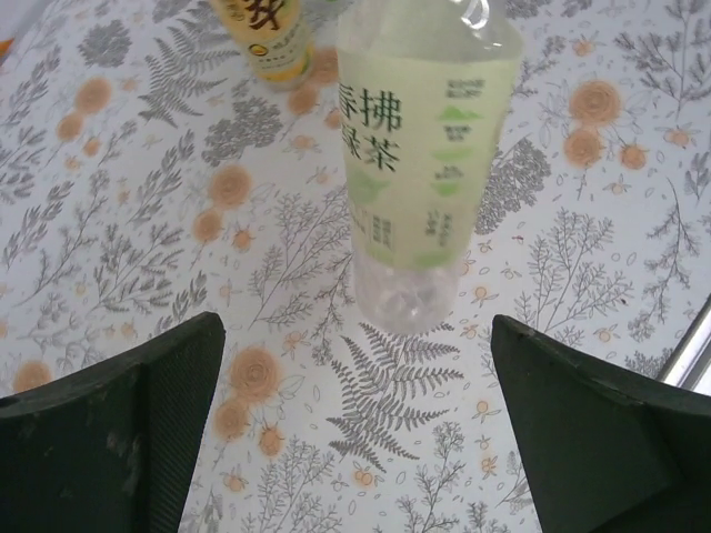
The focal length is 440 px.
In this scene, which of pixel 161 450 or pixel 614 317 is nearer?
pixel 161 450

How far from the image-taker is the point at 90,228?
1.392 ft

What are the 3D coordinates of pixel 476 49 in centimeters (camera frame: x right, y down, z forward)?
(3.4, -6.0, 11.8)

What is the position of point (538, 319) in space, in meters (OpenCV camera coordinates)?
(0.146, 0.041, 0.339)

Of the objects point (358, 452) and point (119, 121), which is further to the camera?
point (119, 121)

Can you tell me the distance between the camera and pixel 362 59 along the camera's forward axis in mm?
127

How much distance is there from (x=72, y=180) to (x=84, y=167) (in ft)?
0.060

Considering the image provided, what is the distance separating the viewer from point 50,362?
40.6 centimetres

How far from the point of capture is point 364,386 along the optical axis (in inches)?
13.89

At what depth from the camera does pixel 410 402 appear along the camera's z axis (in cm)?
34.5

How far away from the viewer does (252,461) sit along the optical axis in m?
0.358

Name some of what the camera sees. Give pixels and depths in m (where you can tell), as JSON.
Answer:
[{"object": "yellow bottle", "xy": [264, 32], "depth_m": 0.334}, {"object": "clear bottle", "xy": [423, 167]}]

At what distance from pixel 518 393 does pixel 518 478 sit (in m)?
0.246

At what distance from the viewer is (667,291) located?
0.327m

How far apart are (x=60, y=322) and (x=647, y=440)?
0.473 m

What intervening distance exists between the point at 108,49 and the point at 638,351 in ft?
1.890

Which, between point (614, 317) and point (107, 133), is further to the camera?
point (107, 133)

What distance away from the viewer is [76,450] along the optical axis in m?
0.073
